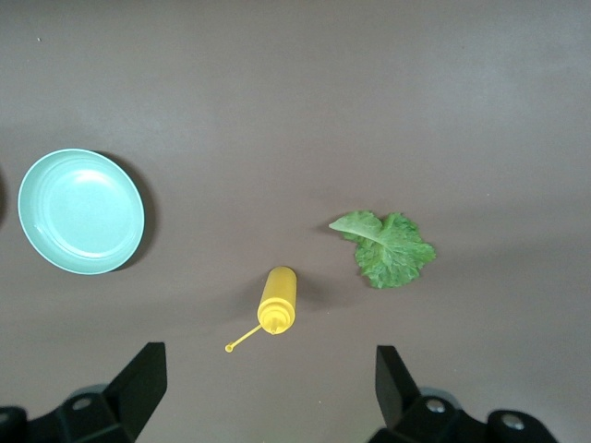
Which horizontal direction does the green lettuce leaf take toward the yellow squeeze bottle in this image, right or left?
Answer: Left
Would the fingertips end up beyond the green lettuce leaf if the gripper moved forward exactly 60 cm? True or false?
Answer: True
Does a forward move of 50 cm take the gripper's fingertips past the yellow squeeze bottle? True or false?
Answer: True
